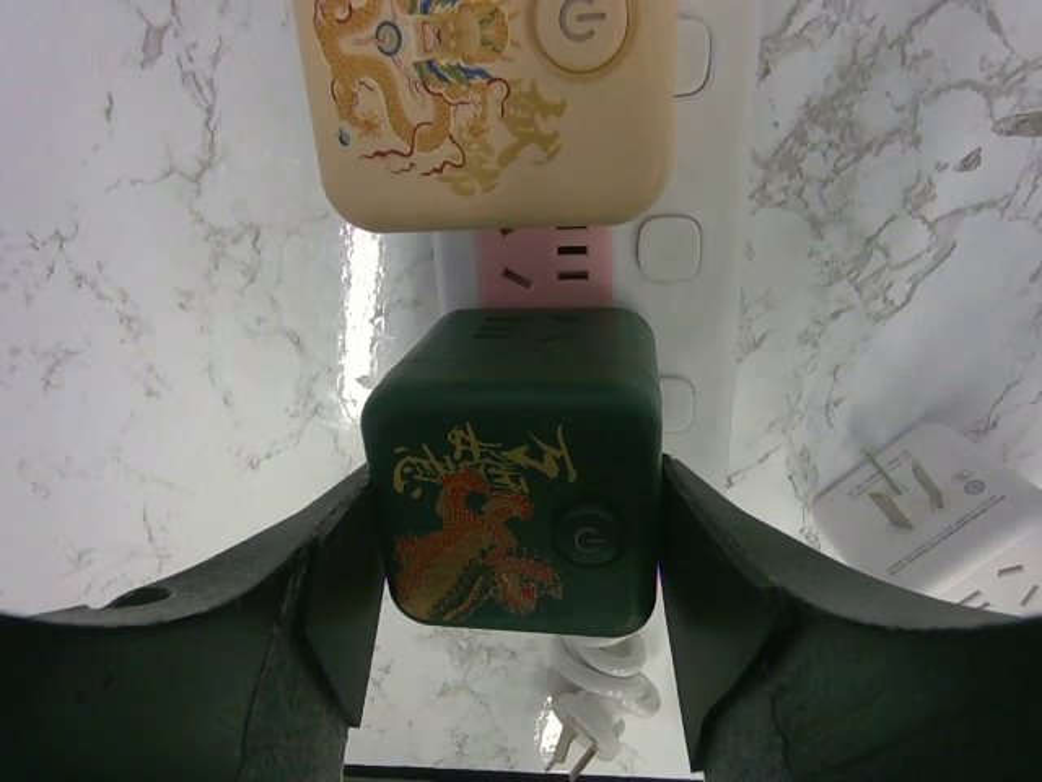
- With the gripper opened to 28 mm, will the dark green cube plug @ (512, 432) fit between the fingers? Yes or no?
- No
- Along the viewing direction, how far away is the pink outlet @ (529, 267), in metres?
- 0.159 m
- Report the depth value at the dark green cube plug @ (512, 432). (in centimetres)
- 11.3 cm
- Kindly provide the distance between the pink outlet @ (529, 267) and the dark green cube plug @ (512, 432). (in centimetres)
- 6.0 cm
